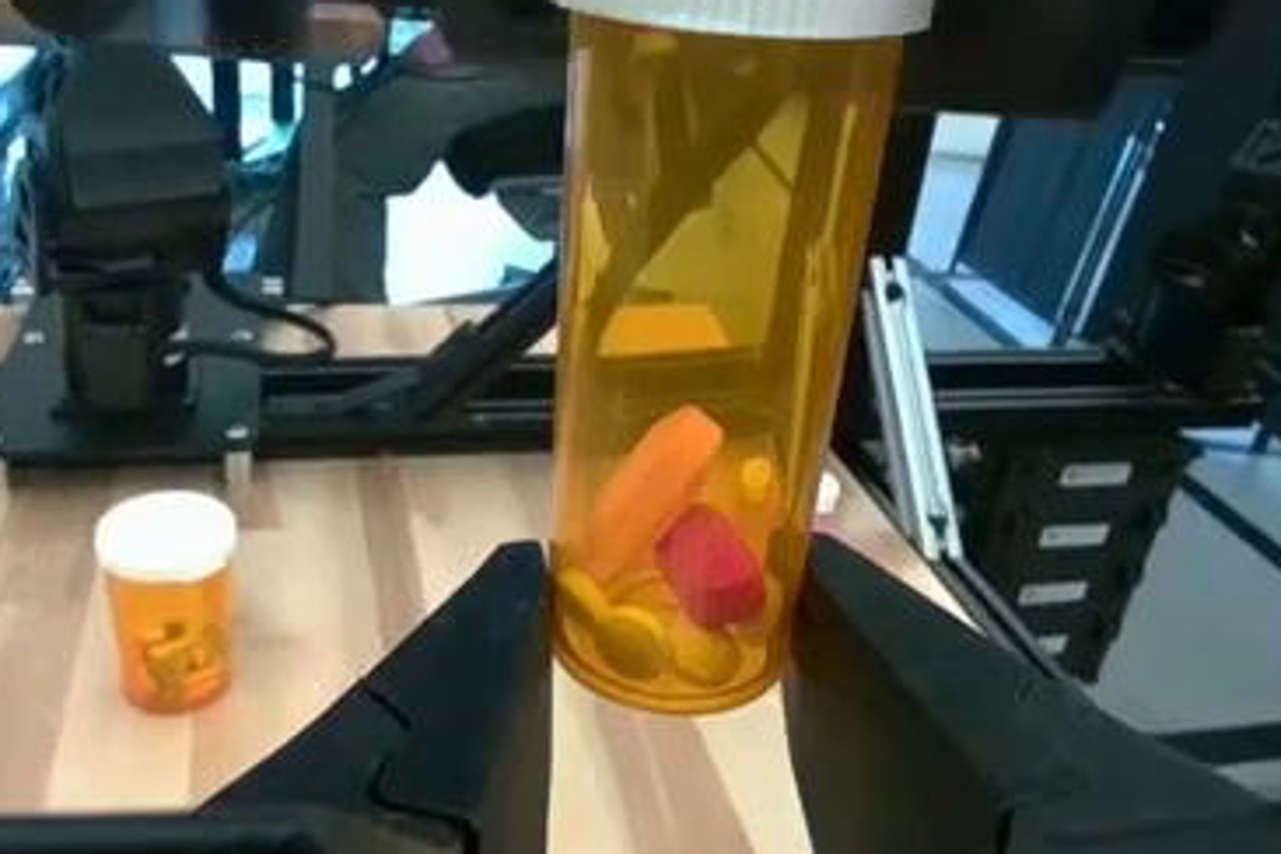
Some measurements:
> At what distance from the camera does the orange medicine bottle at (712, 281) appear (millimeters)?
Roughly 82 mm.
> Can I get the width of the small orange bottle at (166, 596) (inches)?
Roughly 1.6 in.
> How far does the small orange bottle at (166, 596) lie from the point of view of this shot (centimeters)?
Roughly 37.5 cm.
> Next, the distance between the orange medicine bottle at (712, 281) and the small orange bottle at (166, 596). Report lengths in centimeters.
Roughly 33.3 cm.
